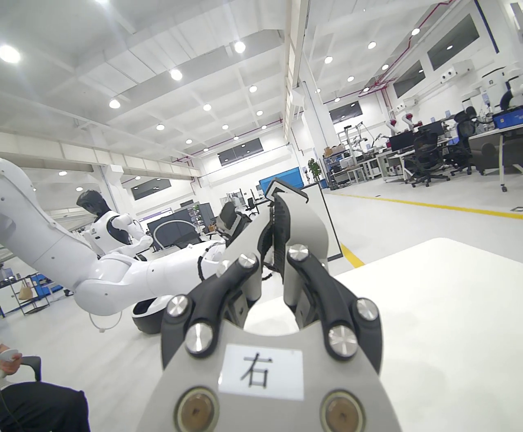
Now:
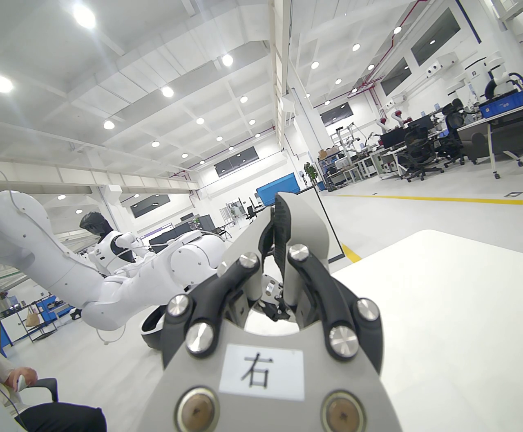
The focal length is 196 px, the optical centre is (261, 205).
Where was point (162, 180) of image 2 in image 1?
[165, 164]
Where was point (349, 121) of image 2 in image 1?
[358, 120]
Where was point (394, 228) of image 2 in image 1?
[395, 232]
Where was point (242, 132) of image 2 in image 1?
[249, 123]
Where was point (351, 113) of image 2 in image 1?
[360, 113]
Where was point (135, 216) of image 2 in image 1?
[135, 198]
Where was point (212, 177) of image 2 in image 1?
[215, 165]
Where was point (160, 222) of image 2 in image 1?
[160, 206]
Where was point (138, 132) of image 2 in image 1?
[143, 114]
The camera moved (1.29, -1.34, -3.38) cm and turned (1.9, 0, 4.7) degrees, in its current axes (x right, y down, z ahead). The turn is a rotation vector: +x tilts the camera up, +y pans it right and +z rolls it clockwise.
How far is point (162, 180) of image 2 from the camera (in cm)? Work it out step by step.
Match in image 1: (165, 164)
Lens distortion: small
Corrected for the turn = (165, 164) rotated by (-1.9, 0, -4.7) degrees = (163, 179)
Shift in x = 163 - 162 = 1 px, too small to triangulate
Estimated depth ≈ 708.4 cm
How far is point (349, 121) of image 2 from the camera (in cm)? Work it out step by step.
Match in image 1: (358, 120)
Lens distortion: small
Corrected for the turn = (358, 120) rotated by (-1.9, 0, -4.7) degrees = (350, 120)
Shift in x = 350 - 349 = 1 px, too small to triangulate
Estimated depth ≈ 705.3 cm
